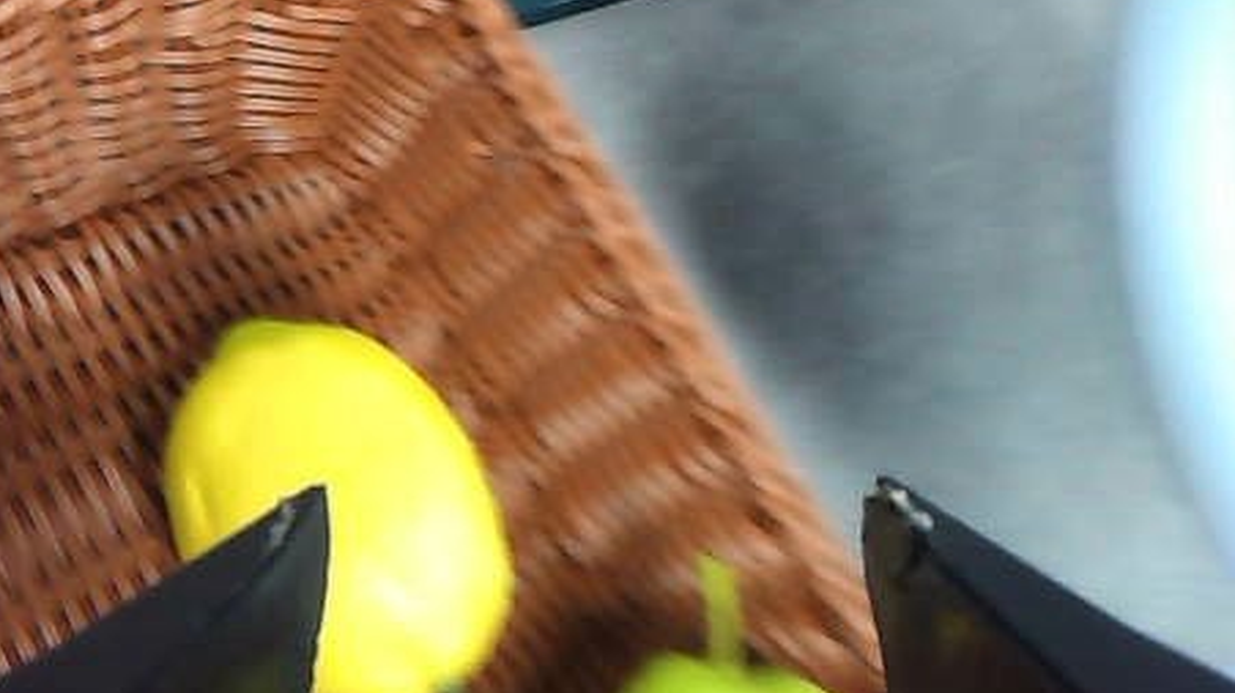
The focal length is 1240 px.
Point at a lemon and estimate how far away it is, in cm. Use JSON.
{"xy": [297, 406], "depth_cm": 23.2}
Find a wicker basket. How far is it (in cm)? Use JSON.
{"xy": [6, 187], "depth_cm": 26.6}
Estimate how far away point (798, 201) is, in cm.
38.6
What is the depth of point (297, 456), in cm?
22.8
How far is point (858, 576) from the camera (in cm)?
26.6
